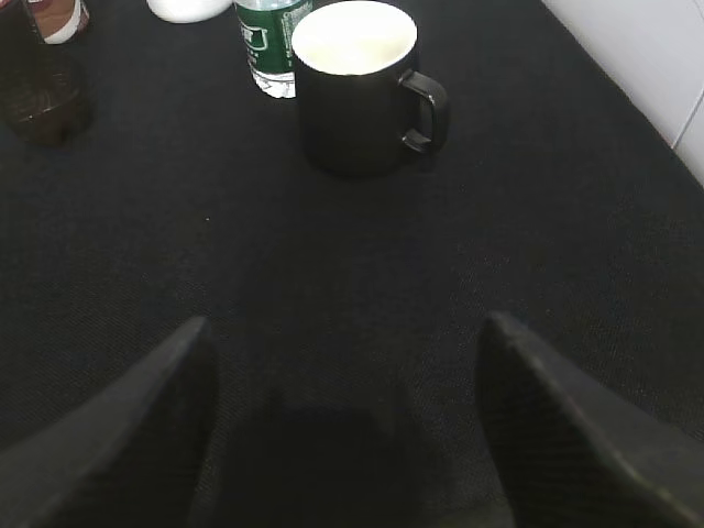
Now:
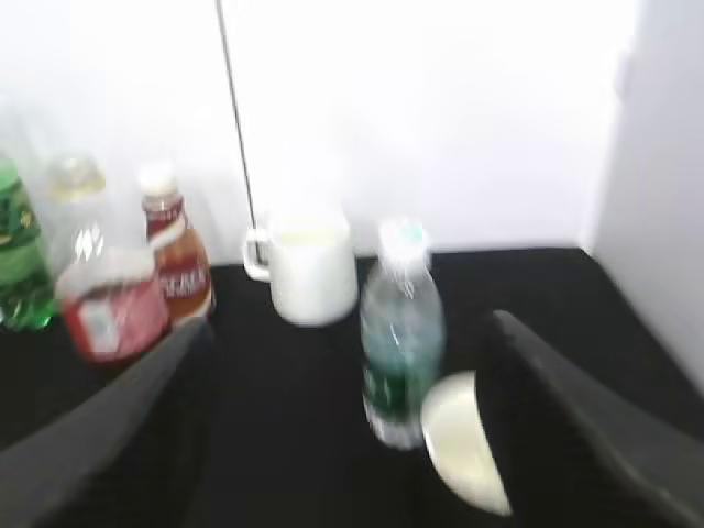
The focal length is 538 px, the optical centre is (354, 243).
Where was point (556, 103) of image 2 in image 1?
out of view
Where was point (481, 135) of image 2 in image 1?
out of view
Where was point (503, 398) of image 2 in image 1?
on the gripper
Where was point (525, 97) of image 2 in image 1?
out of view
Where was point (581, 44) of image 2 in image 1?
out of view
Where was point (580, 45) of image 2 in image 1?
out of view
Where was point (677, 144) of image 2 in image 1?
out of view
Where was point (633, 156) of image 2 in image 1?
out of view
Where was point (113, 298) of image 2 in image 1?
out of view
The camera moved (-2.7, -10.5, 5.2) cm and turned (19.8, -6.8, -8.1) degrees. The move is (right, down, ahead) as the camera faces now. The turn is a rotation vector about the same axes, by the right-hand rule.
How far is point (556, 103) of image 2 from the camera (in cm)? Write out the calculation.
Match in image 1: out of view, so can't triangulate
Estimated depth ≈ 55.3 cm
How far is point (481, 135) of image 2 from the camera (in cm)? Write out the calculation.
Match in image 1: out of view, so can't triangulate
Estimated depth ≈ 56.4 cm
